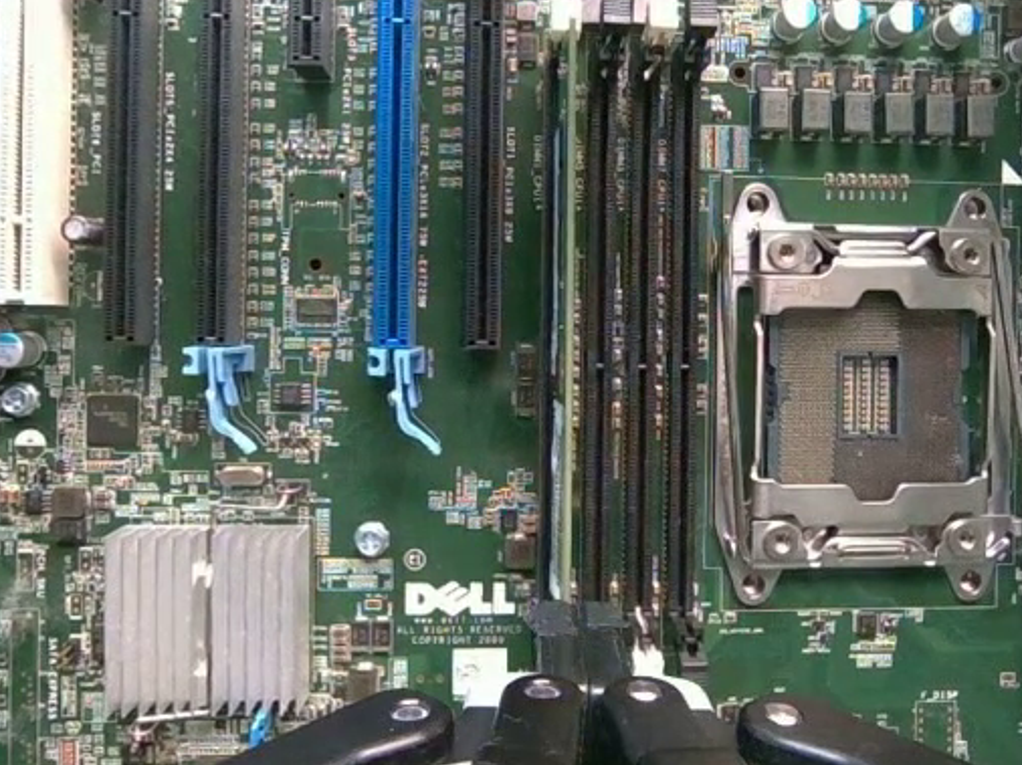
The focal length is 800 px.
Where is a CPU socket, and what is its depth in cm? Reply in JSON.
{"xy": [877, 382], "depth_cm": 19.9}
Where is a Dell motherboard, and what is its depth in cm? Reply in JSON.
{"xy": [328, 533], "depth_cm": 19.3}
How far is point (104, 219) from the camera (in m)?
0.184
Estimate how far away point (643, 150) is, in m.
0.196
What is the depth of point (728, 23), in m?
0.199
